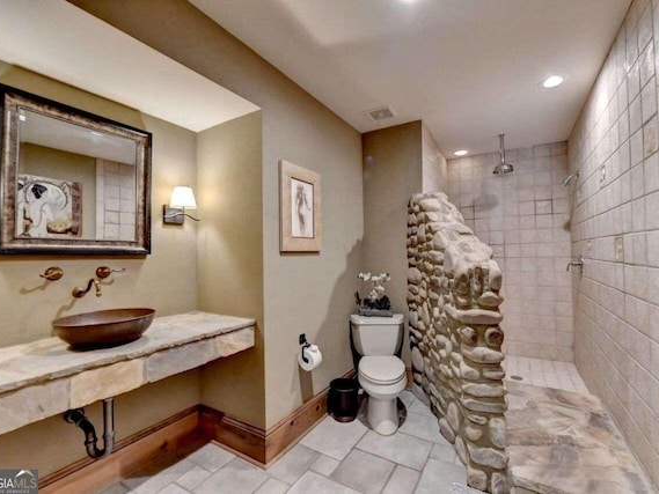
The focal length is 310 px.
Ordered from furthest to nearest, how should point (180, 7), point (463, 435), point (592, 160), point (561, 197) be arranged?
point (561, 197) > point (592, 160) > point (463, 435) > point (180, 7)

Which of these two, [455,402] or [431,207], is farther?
[431,207]

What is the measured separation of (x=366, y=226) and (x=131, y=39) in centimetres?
233

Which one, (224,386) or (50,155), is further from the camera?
(224,386)

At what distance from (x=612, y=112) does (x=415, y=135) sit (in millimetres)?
1438

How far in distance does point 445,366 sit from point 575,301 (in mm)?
2162

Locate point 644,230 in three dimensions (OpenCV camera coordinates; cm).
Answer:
(163, -8, 156)

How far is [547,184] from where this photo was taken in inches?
142

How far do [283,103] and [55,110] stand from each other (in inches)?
50.8

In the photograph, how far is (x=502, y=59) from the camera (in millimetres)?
2046

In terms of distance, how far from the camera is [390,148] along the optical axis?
3.13 m

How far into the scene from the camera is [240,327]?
1933 millimetres

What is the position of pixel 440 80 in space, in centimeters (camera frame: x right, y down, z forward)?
(83, -124, 229)

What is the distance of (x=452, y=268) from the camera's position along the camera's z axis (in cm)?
200

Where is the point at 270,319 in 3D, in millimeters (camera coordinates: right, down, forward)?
(-386, 483, 2048)

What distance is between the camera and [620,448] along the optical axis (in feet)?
5.88

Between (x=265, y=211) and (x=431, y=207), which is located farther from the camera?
(x=431, y=207)

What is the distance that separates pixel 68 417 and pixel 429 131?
3.50 m

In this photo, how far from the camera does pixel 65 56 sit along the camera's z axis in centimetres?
151

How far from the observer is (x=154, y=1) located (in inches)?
58.1

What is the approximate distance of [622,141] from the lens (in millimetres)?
1825

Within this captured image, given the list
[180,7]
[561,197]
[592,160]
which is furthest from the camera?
[561,197]

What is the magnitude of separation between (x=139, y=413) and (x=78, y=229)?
3.94 feet
